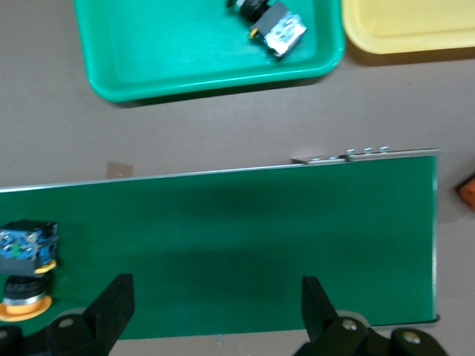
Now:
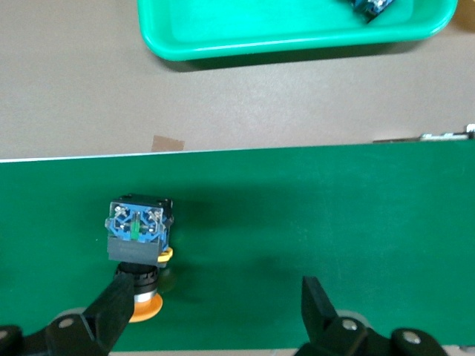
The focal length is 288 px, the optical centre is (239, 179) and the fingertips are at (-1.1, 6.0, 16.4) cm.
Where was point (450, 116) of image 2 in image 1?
[354, 135]
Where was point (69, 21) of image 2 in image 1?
[29, 69]
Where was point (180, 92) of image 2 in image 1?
[127, 124]
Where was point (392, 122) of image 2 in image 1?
[306, 143]
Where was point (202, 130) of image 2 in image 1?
[148, 155]
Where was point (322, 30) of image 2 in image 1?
[241, 69]
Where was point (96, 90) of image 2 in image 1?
[55, 126]
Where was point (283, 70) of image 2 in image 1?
[212, 103]
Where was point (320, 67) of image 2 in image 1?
[243, 99]
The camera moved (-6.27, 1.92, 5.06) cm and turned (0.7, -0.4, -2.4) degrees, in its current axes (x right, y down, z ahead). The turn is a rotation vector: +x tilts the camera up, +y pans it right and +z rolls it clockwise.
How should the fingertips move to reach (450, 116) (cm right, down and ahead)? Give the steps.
Same point in image 1: (354, 135)
Lens distortion: small
Without the rotation = (354, 135) rotated by (-0.7, 0.4, 2.4) degrees = (358, 143)
Shift in x = 358 − 450 = -92 px
Pixels from centre = 358 − 239 = 119 px
Depth = (focal length × move right − pixels from centre × move ahead) / shift = (288 × (-6.27) − 119 × 5.06) / (-92) = (-1805.76 − 602.14) / (-92) = -2407.9 / (-92) = 26.2 cm
Right of the camera ≈ 19.4 cm
Down from the camera ≈ -5.8 cm
Offset = (right, down, depth) − fingertips = (19.4, -5.8, 26.2) − (-1.1, 6.0, 16.4) = (20.5, -11.8, 9.8) cm
Between the fingers? no
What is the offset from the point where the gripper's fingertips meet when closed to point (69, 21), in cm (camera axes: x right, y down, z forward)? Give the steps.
Same point in image 1: (29, 69)
Lens distortion: small
Without the rotation = (29, 69) rotated by (-0.7, 0.4, 2.4) degrees = (38, 65)
Shift in y = 65 − 21 = 44 px
Pixels from centre = 65 − 179 = -114 px
Depth = (focal length × move down − pixels from centre × move ahead) / shift = (288 × 1.92 − (-114) × 5.06) / 44 = (552.96 − (-576.84)) / 44 = 1129.8 / 44 = 25.7 cm
Right of the camera ≈ -15.4 cm
Down from the camera ≈ -14.3 cm
Offset = (right, down, depth) − fingertips = (-15.4, -14.3, 25.7) − (-1.1, 6.0, 16.4) = (-14.3, -20.3, 9.3) cm
Between the fingers? no
